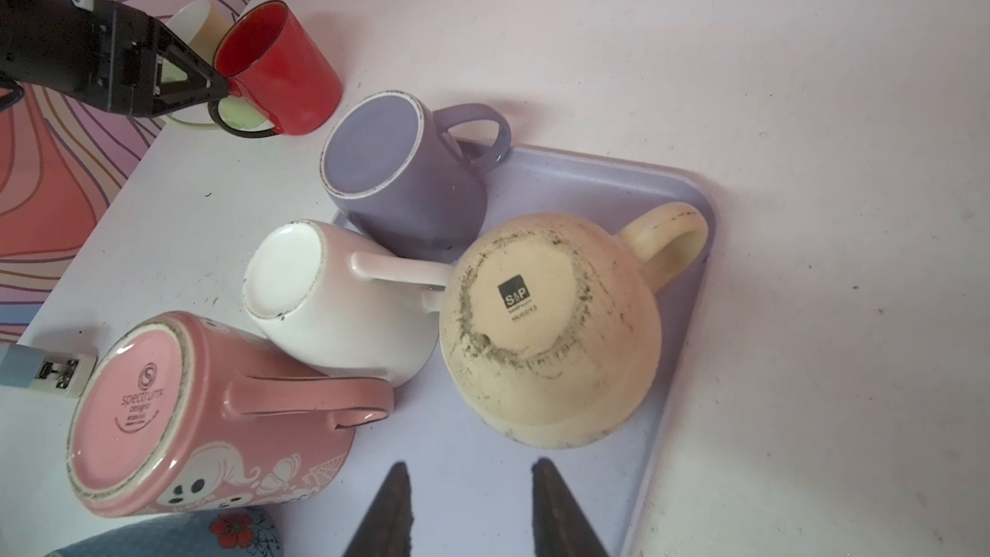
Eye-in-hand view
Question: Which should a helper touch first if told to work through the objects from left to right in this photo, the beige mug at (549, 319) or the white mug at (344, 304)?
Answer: the white mug

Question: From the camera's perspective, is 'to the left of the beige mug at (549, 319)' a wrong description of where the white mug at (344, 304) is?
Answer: no

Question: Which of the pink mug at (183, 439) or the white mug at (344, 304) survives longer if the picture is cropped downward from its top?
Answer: the pink mug

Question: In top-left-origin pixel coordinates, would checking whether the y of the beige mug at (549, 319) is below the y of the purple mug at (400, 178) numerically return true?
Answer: no

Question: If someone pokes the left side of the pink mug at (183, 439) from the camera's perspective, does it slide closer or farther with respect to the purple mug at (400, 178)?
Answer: closer

